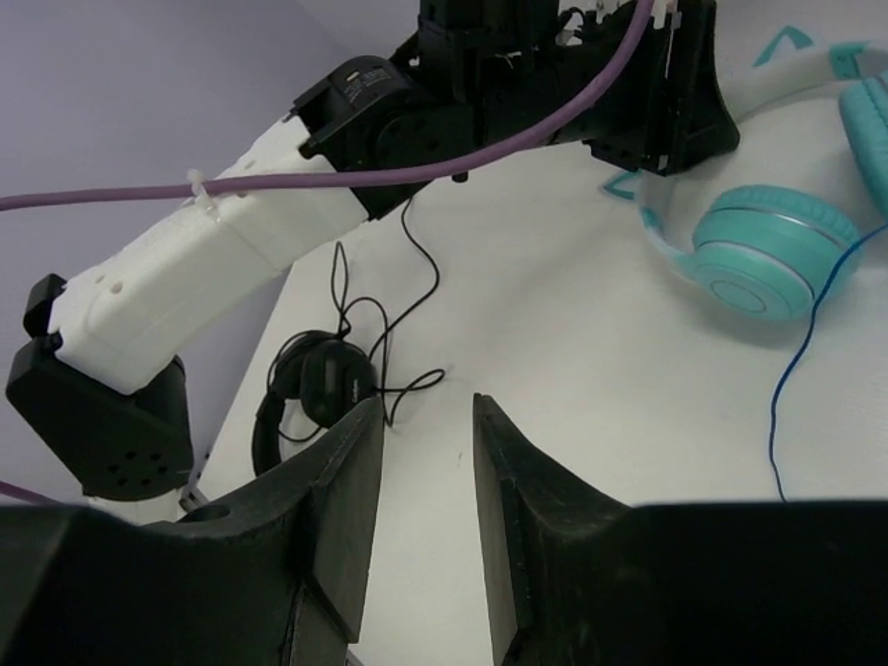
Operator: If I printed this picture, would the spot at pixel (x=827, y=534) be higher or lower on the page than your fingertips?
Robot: lower
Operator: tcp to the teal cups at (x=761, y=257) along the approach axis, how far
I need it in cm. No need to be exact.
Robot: 14 cm
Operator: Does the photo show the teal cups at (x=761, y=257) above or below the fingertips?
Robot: above
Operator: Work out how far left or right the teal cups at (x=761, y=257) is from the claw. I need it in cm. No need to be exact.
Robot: right 17 cm
